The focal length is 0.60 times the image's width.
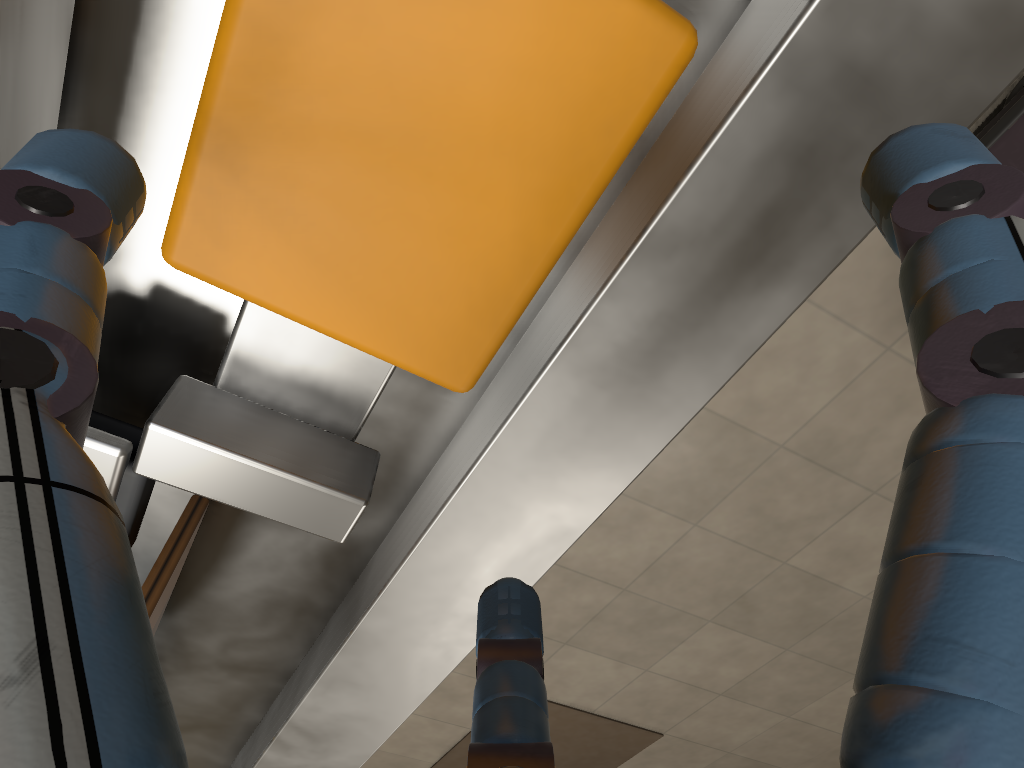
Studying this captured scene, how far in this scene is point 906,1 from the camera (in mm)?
153

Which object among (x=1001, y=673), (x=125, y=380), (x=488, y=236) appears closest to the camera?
(x=1001, y=673)

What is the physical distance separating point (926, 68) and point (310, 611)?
1.208ft

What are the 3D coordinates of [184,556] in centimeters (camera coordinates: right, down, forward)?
(-14.8, 7.8, 28.5)

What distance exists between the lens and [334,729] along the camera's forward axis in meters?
0.365

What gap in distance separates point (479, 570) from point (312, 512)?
0.325ft

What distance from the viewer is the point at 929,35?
157mm

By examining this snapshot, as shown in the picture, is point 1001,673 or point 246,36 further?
point 246,36

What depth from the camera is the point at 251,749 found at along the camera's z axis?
42.1 cm

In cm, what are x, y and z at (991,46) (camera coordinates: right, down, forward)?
(12.0, -8.5, 15.8)

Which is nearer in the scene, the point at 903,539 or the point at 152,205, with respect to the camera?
the point at 903,539

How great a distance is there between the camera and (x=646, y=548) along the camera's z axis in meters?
1.620

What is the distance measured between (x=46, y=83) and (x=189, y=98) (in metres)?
0.038

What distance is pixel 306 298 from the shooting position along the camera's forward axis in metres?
0.164

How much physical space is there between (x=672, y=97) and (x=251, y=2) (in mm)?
130

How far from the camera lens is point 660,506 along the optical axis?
152.9 cm

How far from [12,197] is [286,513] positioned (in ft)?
0.451

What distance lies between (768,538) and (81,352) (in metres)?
1.726

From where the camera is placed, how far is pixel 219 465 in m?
0.193

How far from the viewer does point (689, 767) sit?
93.01 inches

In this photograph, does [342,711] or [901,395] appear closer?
[342,711]

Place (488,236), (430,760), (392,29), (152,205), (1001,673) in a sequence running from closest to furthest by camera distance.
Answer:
(1001,673) → (392,29) → (488,236) → (152,205) → (430,760)

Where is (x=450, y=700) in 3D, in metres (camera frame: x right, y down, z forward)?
(-0.201, 1.035, 2.064)
